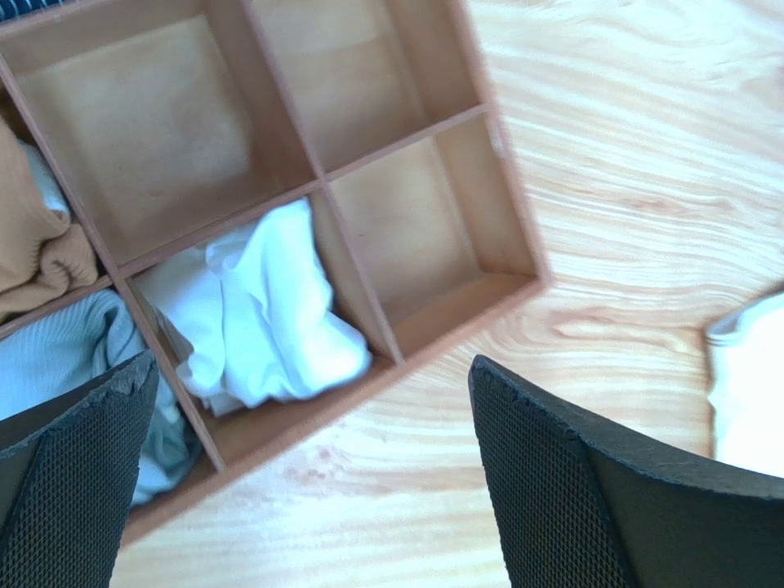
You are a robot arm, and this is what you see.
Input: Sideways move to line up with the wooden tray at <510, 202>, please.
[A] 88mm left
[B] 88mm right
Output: [B]
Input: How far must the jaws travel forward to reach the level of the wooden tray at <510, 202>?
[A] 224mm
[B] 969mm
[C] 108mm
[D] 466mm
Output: [C]
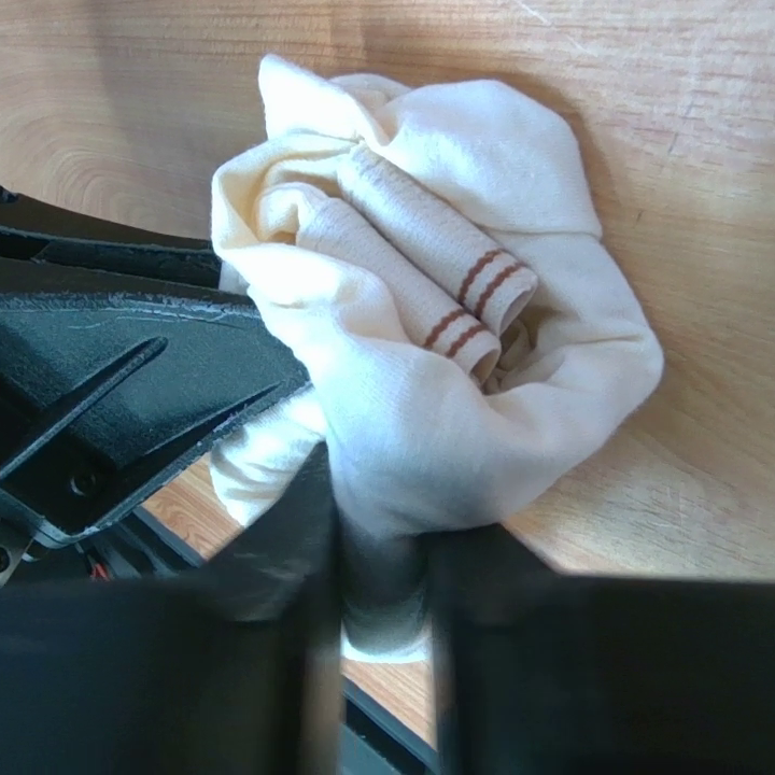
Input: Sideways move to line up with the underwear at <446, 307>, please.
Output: 8mm right
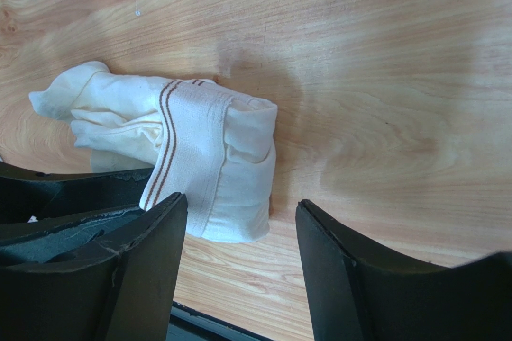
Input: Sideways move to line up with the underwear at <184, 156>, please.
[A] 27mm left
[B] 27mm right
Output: [A]
